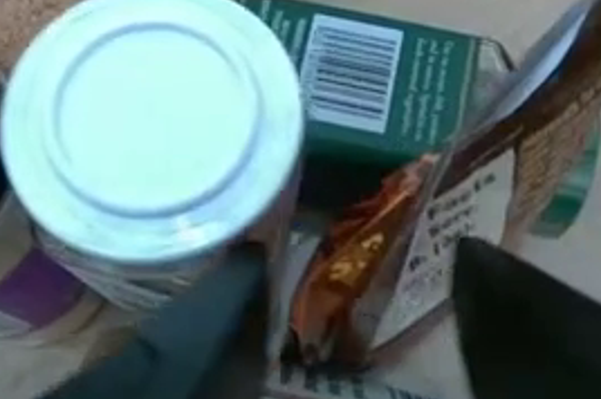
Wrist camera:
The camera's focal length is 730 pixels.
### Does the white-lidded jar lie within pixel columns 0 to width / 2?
yes

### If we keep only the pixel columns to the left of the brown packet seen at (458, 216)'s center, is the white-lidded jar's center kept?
yes

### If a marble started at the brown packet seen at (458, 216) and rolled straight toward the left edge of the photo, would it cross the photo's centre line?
yes

